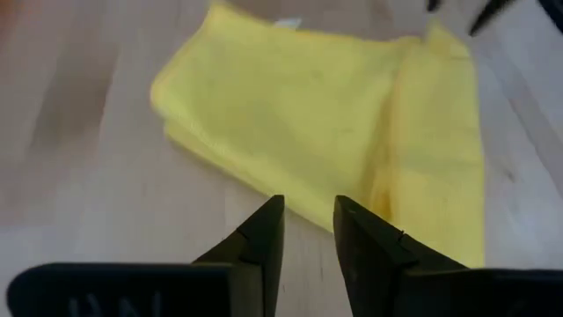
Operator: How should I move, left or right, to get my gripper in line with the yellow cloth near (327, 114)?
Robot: right
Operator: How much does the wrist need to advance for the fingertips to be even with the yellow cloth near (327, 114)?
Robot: 11.8 cm
